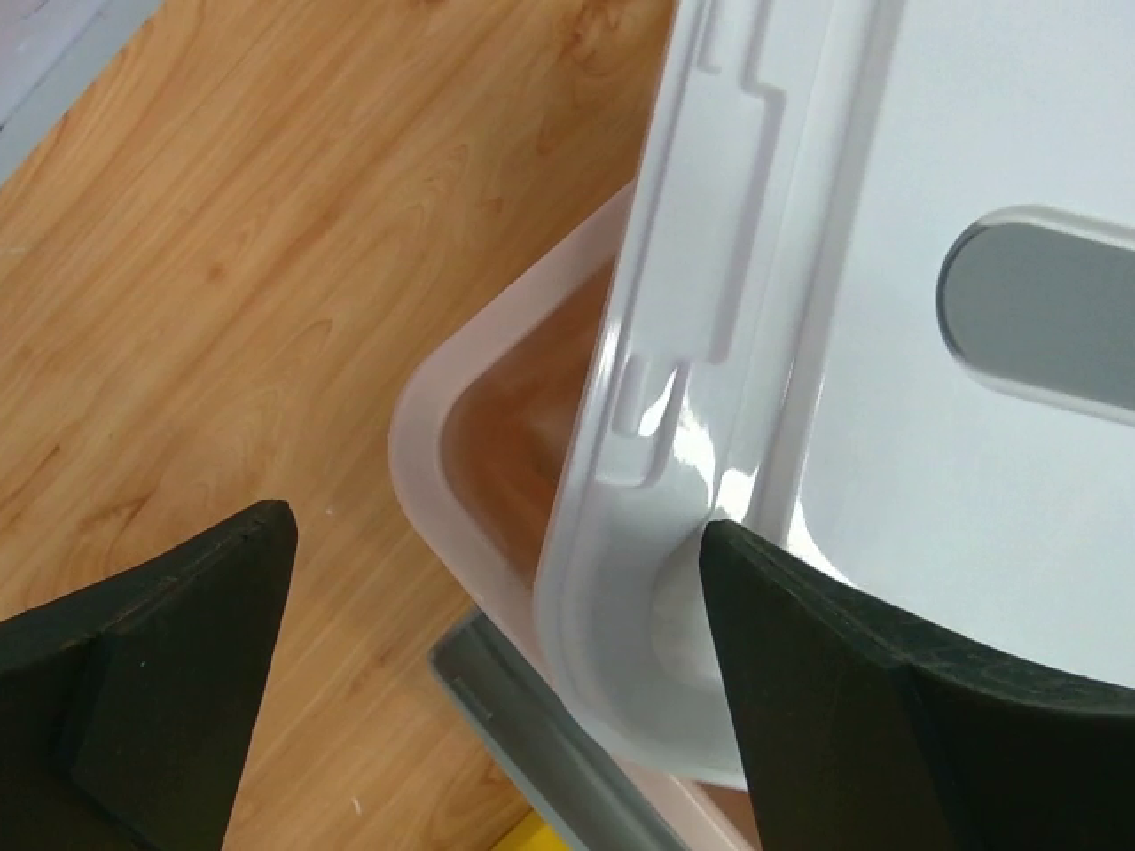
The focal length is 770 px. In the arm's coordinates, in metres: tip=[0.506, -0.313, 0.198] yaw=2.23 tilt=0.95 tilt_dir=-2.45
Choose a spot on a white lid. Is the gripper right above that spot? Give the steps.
White lid: at (994, 474)
Going straight down, the gripper lands at: (501, 522)
Error right in the picture: about 0.105 m
Error up in the picture: about 0.013 m
Picture right, in the arm's axes = (cos(yaw), sin(yaw)) = (cos(2.23), sin(2.23)) = (-0.612, 0.790)
Picture up, in the arm's axes = (-sin(yaw), cos(yaw)) = (-0.790, -0.612)
Move = error right * picture right + error up * picture up = 0.105 * (-0.612, 0.790) + 0.013 * (-0.790, -0.612) = (-0.075, 0.075) m
New position = tip + move = (0.506, -0.313) + (-0.075, 0.075) = (0.431, -0.238) m
Length of the move = sqrt((-0.075)^2 + 0.075^2) = 0.106 m
Lined up (within 0.02 m)? 0.106 >= 0.02, so no
